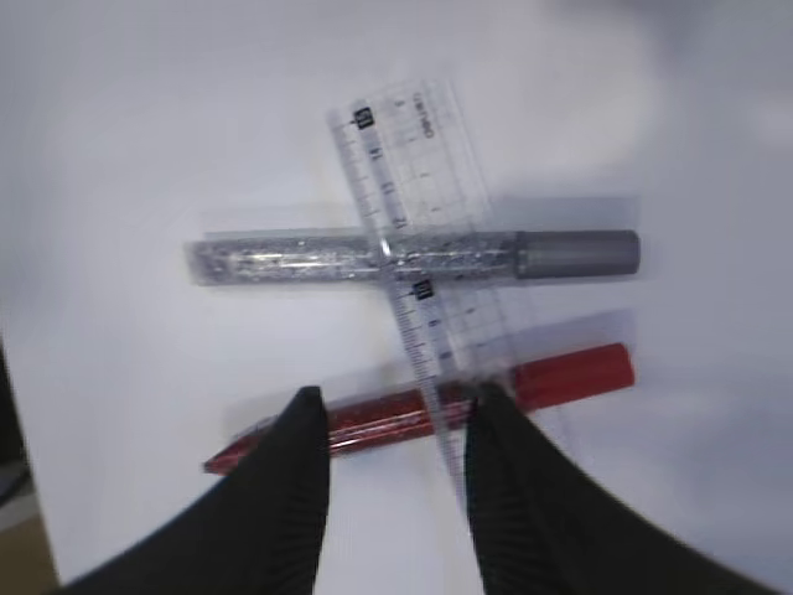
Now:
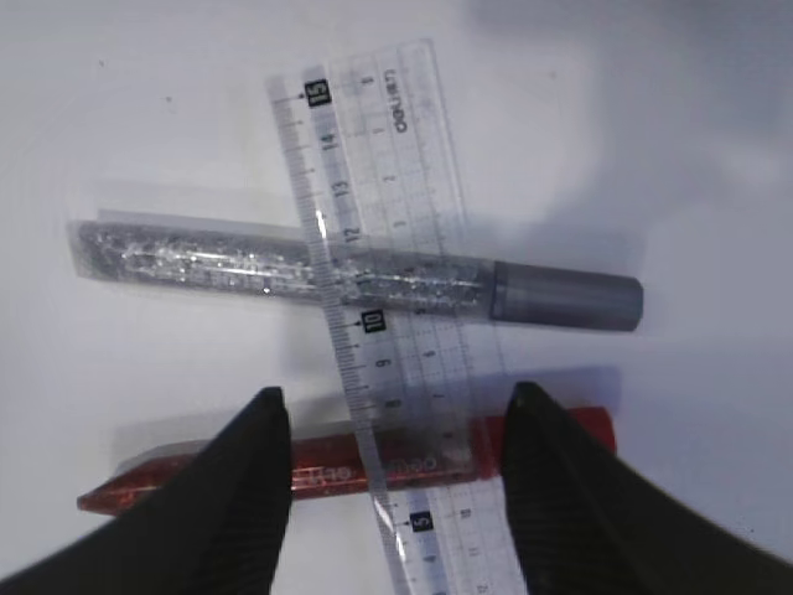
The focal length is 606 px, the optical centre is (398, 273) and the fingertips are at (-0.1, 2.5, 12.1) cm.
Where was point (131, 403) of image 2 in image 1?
[239, 384]
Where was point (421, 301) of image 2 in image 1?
[460, 269]
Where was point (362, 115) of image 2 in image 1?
[399, 130]
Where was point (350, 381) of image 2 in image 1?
[409, 340]
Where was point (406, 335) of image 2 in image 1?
[450, 298]
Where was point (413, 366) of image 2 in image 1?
[458, 322]
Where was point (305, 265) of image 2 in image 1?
[366, 253]
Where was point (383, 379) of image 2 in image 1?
[436, 336]
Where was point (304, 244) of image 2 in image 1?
[364, 236]
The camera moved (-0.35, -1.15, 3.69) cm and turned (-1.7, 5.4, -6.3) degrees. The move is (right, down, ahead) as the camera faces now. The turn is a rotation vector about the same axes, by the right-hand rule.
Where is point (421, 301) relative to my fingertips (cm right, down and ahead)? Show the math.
In image 1: (460, 269)
Lens distortion: small
Without the rotation = (460, 269) rotated by (1.7, -5.4, 6.3) degrees = (404, 255)
Disparity in y = 255 - 301 = -46 px
Pixels from centre = 255 - 273 = -18 px
Depth = (focal length * move down - pixels from centre * move ahead) / disparity = (606 * (-1.15) - (-18) * 3.69) / (-46) = (-696.9 - (-66.42)) / (-46) = -630.48 / (-46) = 13.7 cm
Right of the camera = (x - centre x) * depth / focal length = (421 - 398) * 13.7 / 606 = 0.5 cm
Down from the camera = (y - centre y) * depth / focal length = (301 - 273) * 13.7 / 606 = 0.6 cm
Offset = (right, down, depth) - fingertips = (0.5, 0.6, 13.7) - (-0.1, 2.5, 12.1) = (0.6, -1.9, 1.6) cm
Would the fingertips close on that exact spot? no
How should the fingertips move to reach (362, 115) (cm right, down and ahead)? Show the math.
In image 1: (399, 130)
Lens distortion: small
Without the rotation = (399, 130) rotated by (1.7, -5.4, 6.3) degrees = (359, 108)
Disparity in y = 108 - 115 = -7 px, too small to triangulate
Depth by eye ≈ 14.1 cm
Right of the camera = (x - centre x) * depth / focal length = (362 - 398) * 14.1 / 606 = -0.8 cm
Down from the camera = (y - centre y) * depth / focal length = (115 - 273) * 14.1 / 606 = -3.7 cm
Offset = (right, down, depth) - fingertips = (-0.8, -3.7, 14.1) - (-0.1, 2.5, 12.1) = (-0.7, -6.2, 2.0) cm
Would the fingertips close on that exact spot? no
